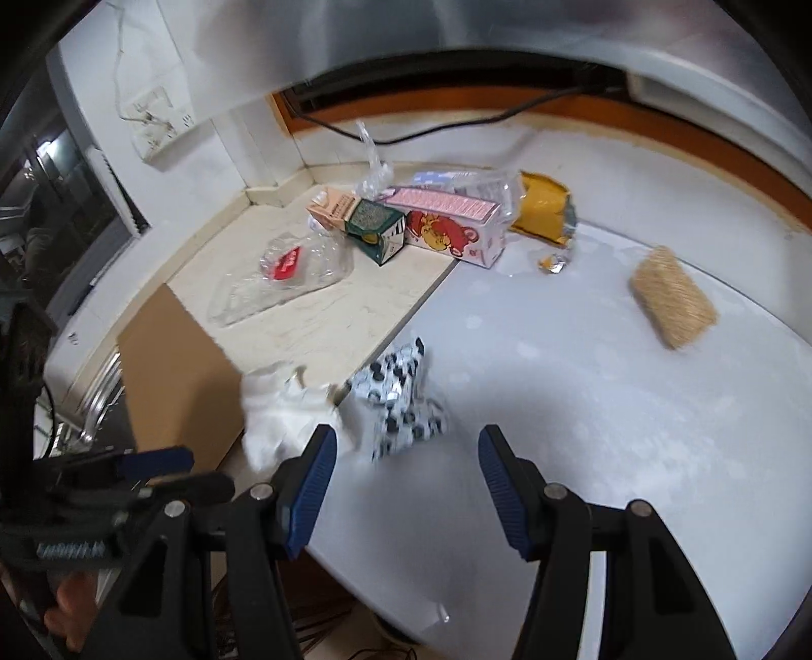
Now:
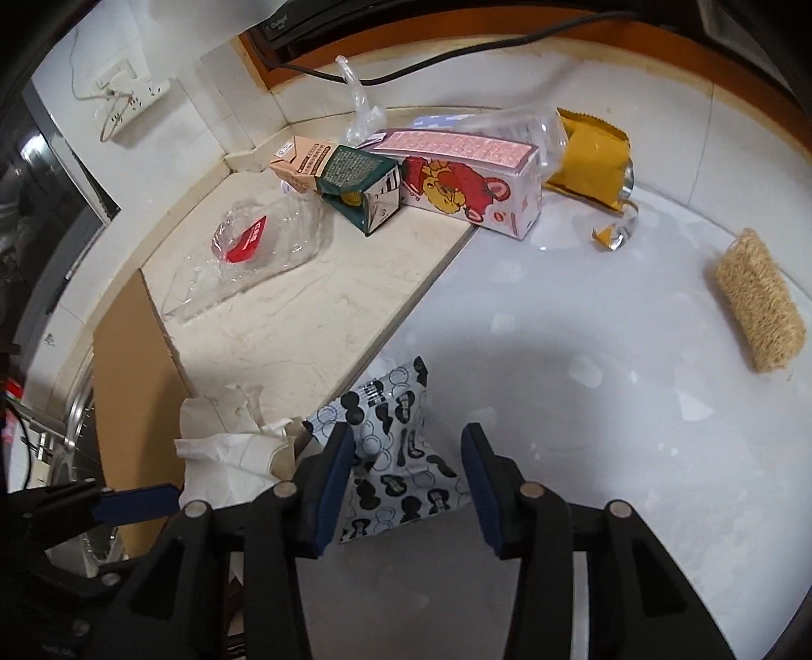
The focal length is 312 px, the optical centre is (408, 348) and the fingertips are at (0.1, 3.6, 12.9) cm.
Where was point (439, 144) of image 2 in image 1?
[433, 202]
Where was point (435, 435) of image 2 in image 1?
[431, 388]
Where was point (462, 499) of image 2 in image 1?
[449, 425]
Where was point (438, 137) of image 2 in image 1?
[432, 195]
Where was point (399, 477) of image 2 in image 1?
[411, 411]
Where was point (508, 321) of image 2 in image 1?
[478, 321]
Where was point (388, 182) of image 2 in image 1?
[397, 227]
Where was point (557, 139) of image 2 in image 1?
[519, 193]
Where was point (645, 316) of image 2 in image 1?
[575, 315]
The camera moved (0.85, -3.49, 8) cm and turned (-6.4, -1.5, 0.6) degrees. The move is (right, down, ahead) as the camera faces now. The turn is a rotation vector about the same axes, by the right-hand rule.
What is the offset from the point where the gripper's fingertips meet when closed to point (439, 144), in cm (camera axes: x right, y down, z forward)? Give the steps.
In image 1: (433, 202)
Lens distortion: too large to triangulate
Estimated depth ≈ 16.1 cm
Right of the camera ≈ 1.9 cm
Down from the camera ≈ -12.5 cm
From the fingertips = (right, down, depth) - fingertips = (1.9, -12.5, 16.1) - (0.1, 3.6, 12.9) = (1.8, -16.1, 3.2) cm
Between the fingers? no
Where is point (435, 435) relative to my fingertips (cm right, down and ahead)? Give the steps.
In image 1: (431, 388)
Lens distortion: small
With the camera's turn undone = (431, 388) rotated by (6.4, 1.5, -0.6) degrees = (439, 353)
Parallax in y = 353 - 435 = -82 px
Pixels from centre = 353 - 348 = 5 px
Depth = (focal length × move down - pixels from centre × move ahead) / parallax = (312 × (-3.49) - 5 × 8) / (-82) = (-1088.88 - 40) / (-82) = -1128.88 / (-82) = 13.8 cm
Right of the camera ≈ 1.2 cm
Down from the camera ≈ 4.0 cm
From the fingertips = (right, down, depth) - fingertips = (1.2, 4.0, 13.8) - (0.1, 3.6, 12.9) = (1.1, 0.4, 0.9) cm
Between the fingers? maybe
